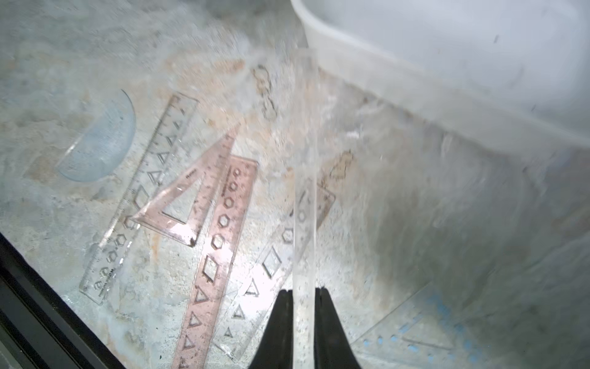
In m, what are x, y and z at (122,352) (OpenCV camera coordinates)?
(-0.167, 0.149, 0.194)

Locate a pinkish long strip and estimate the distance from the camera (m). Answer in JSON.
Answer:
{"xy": [217, 252], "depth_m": 0.192}

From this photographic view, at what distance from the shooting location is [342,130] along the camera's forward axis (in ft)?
0.629

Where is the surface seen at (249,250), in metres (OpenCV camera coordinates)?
(-0.047, 0.058, 0.190)

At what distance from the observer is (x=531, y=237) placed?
0.563 ft

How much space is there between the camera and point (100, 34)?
0.222m

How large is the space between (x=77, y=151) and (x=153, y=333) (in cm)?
19.3

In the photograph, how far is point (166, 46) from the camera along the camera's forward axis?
214 millimetres

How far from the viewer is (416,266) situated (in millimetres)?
177

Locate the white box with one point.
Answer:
(447, 80)

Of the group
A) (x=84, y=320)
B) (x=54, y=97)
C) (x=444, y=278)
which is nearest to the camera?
(x=444, y=278)

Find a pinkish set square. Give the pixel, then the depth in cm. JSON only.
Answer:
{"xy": [188, 197], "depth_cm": 19.9}

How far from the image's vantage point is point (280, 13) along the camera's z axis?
20.7 cm

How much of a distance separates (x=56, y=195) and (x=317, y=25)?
301mm

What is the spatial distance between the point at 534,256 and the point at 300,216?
0.196 metres

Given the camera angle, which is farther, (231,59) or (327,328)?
(231,59)

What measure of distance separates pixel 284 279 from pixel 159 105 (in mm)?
202

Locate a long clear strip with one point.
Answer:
(137,197)

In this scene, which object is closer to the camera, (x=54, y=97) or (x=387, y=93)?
(x=387, y=93)

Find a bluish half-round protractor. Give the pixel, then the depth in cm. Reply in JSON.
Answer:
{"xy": [99, 144], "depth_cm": 21.8}

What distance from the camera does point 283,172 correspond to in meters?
0.193

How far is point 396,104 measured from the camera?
0.189 meters
